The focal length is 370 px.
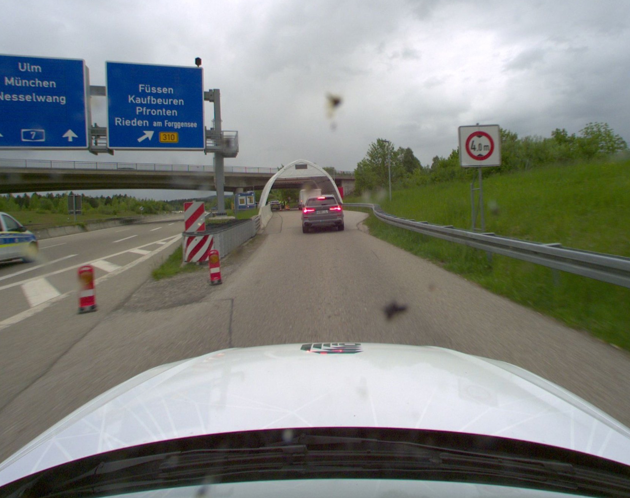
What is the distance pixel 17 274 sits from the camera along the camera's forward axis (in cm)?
1120

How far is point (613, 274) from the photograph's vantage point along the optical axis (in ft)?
13.3

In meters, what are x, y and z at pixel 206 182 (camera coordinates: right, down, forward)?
(-17.99, -11.04, 61.29)

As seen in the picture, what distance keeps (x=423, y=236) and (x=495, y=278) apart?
5.24 m

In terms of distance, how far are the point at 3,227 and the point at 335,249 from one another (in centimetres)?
1081

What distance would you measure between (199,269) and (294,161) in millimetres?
41816

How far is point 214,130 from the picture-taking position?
23592 millimetres

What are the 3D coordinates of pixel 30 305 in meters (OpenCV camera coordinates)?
(-5.00, 0.95, 6.84)

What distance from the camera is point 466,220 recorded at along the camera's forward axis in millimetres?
11201

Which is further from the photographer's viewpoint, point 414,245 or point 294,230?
point 294,230

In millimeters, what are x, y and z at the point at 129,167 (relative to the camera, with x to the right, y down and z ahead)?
(-26396, -11524, 52461)

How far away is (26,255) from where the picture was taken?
44.4ft

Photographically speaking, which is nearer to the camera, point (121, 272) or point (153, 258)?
point (121, 272)

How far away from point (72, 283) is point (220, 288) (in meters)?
4.09

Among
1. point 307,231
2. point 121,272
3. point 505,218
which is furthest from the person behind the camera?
point 307,231

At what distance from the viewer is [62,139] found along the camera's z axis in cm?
2042

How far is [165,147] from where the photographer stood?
21.8 m

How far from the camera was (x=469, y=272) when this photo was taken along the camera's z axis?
6879 millimetres

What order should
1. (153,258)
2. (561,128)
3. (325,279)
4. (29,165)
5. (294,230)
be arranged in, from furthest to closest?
(29,165) > (561,128) > (294,230) > (153,258) > (325,279)

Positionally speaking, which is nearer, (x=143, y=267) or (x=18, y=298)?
(x=18, y=298)

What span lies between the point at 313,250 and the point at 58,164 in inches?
1972

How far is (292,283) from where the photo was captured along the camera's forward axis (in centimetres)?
726

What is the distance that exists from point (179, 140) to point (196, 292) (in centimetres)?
1708
